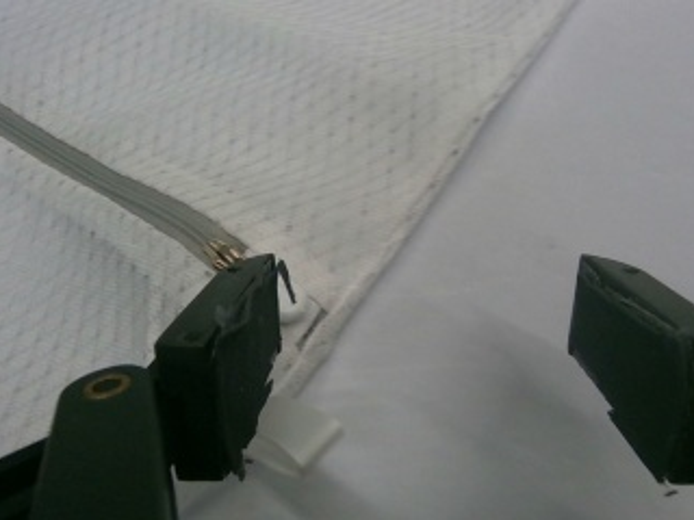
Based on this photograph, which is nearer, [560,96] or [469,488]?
[469,488]

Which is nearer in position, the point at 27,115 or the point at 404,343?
the point at 404,343

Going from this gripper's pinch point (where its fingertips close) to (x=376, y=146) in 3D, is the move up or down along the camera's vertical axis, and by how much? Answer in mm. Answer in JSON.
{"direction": "up", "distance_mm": 45}

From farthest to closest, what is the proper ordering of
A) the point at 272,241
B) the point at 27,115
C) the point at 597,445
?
the point at 27,115
the point at 272,241
the point at 597,445

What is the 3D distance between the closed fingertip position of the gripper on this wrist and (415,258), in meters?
0.033

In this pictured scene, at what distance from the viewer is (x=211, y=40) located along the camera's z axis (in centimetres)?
19.3

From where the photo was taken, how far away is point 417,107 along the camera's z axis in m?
0.164

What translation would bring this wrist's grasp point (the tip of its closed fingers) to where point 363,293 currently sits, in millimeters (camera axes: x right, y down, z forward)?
(-13, 4, 29)

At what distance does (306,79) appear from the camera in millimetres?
178

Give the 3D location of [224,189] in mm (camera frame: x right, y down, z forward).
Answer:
(-40, -23, 160)

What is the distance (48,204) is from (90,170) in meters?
0.017

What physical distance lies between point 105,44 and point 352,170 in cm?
12.1

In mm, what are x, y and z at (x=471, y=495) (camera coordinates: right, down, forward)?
(31, 59, 116)

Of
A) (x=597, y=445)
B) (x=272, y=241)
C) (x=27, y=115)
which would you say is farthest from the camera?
(x=27, y=115)

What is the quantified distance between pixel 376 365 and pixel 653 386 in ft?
0.243

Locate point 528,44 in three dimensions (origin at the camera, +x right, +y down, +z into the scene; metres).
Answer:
(0.068, -0.081, 0.170)

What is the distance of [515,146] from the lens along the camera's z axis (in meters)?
0.155

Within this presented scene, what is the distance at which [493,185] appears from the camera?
0.150 metres

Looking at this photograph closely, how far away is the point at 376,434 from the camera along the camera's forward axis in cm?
12.5

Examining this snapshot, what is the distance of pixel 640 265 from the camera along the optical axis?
133 millimetres

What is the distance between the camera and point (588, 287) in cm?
8.7

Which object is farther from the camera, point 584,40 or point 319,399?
point 584,40

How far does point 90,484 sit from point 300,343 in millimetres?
84

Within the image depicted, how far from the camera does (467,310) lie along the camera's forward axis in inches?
5.29

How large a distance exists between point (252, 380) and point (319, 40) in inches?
5.89

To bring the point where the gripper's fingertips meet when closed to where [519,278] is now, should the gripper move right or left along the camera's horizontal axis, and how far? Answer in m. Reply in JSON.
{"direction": "right", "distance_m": 0.033}
